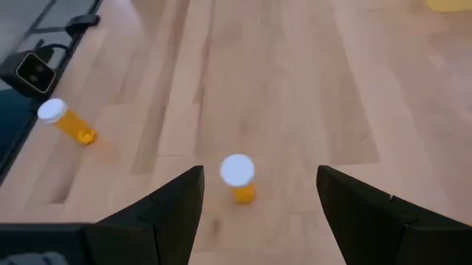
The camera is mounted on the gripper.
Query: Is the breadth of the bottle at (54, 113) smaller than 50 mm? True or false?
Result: True.
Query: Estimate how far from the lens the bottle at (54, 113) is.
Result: 238 mm.
